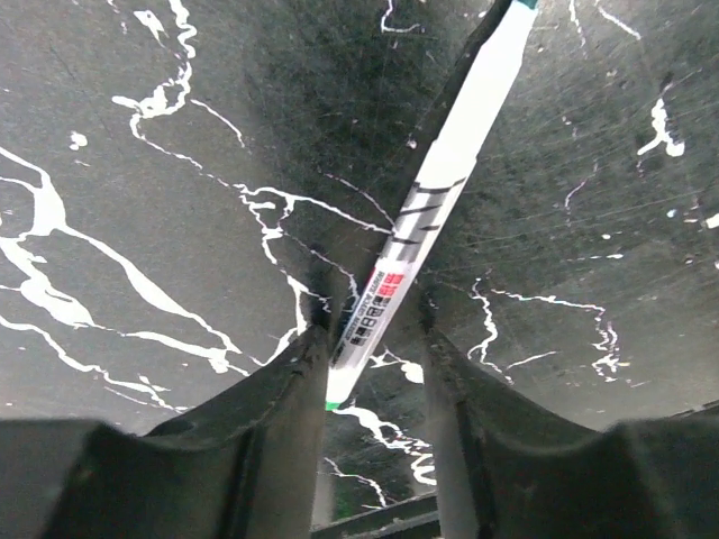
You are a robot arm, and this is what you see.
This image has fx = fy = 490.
Does the gap between the lens and the white-grey pen @ 442,180 exceed 4 cm?
a) No
b) Yes
b)

Does the bench @ 116,135 sit beyond the 20 cm mark from the camera?
a) Yes
b) No
b)

Pixel 394,317: less than 6 cm from camera?
a) No
b) Yes
a)

Let me know the depth of pixel 152,149.
a) 10.5 cm
b) 7.4 cm
a)

In terms of depth, which comes first from the camera: pixel 619,57 or pixel 212,274?
a) pixel 619,57
b) pixel 212,274
a)

what depth is pixel 567,47 at
a) 9.0 cm
b) 13.6 cm
a)

i need the depth for pixel 653,341
a) 22.1 cm
b) 15.2 cm
b)

What is the distance between the camera and pixel 686,361?
a) 16.0 cm
b) 30.1 cm
c) 4.5 cm
d) 8.5 cm
a)

